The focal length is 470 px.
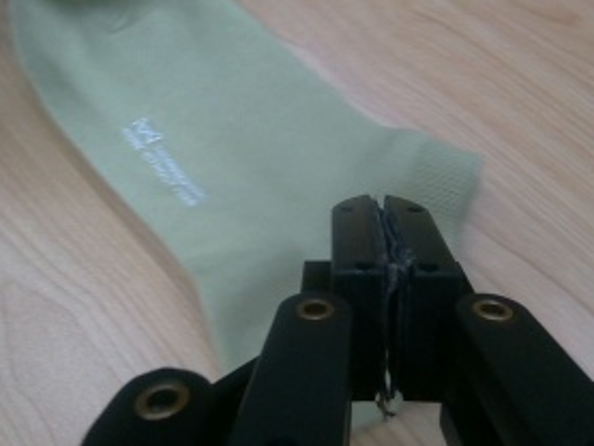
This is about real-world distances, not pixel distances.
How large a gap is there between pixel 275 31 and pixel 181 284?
4.19 inches

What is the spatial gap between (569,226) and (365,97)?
0.084 m

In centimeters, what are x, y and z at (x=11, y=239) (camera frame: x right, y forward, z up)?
(-9.2, 15.7, -0.5)

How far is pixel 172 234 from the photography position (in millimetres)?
154

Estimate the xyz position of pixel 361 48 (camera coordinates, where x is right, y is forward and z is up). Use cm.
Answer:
(2.6, 18.1, 6.9)

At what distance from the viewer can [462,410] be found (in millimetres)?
69

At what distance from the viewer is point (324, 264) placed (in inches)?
3.57

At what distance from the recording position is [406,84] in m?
0.174

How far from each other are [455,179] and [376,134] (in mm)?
33

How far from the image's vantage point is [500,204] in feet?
0.505

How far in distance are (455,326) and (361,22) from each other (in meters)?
0.151

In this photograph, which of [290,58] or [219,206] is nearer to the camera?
[219,206]

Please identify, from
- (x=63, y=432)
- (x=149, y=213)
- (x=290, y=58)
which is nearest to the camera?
(x=63, y=432)

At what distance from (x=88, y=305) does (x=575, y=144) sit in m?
0.174

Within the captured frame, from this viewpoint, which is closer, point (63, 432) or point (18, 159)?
point (63, 432)

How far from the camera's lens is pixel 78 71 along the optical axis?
18.2 cm

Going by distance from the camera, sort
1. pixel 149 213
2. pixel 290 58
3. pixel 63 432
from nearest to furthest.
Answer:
pixel 63 432 → pixel 149 213 → pixel 290 58

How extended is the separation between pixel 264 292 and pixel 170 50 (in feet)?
0.359

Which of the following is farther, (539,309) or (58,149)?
(58,149)

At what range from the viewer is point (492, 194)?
15.6 centimetres

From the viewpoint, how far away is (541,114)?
0.167 meters

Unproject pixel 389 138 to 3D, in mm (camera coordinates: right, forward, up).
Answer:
(33, 162, 30)

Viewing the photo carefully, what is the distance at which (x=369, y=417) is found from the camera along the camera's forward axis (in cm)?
13.1
